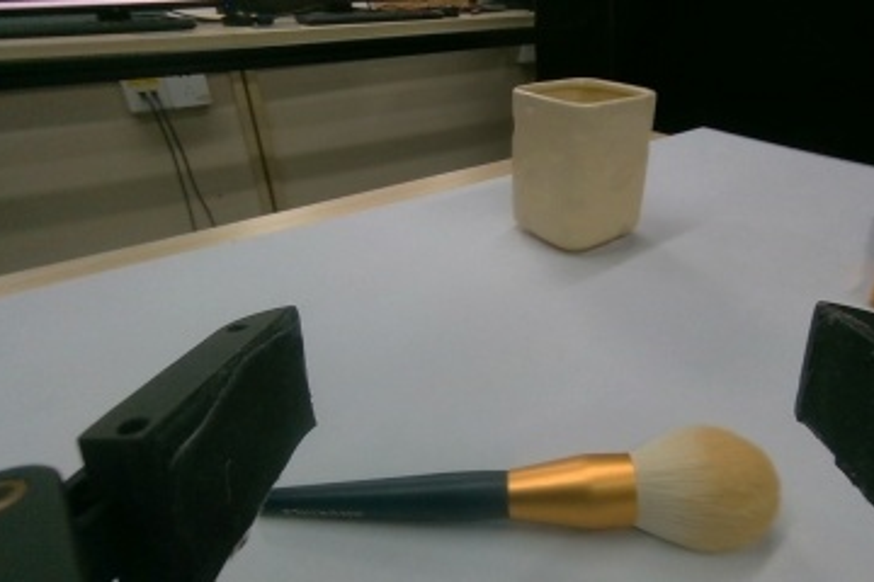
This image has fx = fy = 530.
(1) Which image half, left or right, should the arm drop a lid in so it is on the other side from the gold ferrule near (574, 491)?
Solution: Left
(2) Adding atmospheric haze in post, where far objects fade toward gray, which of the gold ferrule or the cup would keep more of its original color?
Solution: The gold ferrule
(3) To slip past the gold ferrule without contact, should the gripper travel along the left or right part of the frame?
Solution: Left
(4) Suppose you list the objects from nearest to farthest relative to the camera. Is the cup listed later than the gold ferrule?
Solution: Yes
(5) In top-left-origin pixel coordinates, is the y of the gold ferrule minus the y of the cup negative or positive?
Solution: Positive
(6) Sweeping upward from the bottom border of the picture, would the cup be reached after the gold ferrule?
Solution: Yes
